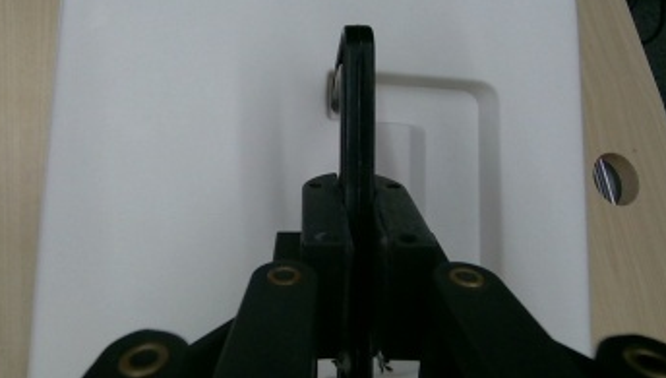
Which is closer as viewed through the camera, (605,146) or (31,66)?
(31,66)

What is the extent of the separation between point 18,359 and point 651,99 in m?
0.585

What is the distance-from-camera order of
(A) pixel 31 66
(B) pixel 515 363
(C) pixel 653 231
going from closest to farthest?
(B) pixel 515 363 < (A) pixel 31 66 < (C) pixel 653 231

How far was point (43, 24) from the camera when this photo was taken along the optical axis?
11.80 inches

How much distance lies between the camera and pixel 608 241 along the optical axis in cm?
38.6

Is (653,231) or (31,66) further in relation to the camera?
(653,231)

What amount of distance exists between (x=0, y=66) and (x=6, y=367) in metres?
0.207

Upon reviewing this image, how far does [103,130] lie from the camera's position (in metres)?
0.101

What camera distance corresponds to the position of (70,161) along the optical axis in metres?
0.100

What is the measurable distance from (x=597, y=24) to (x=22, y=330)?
1.851 ft

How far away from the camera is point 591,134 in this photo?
40.7 cm

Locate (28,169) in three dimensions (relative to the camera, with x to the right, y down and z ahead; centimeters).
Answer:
(-21.3, -1.3, 27.9)

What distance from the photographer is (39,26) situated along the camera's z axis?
29.9 centimetres

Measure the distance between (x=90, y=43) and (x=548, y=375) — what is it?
11.9 cm

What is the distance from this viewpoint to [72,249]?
98mm

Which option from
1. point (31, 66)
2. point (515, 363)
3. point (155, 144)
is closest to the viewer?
point (515, 363)

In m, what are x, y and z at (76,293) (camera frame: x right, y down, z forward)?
(-0.061, 0.025, 0.097)

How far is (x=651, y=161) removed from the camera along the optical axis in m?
0.420

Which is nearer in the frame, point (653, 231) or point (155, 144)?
point (155, 144)

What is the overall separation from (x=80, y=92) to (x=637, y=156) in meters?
0.475

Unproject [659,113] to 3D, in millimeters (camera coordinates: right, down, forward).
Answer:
(325, -76, 436)

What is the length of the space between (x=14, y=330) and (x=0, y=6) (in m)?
0.234

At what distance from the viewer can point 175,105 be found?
0.344ft
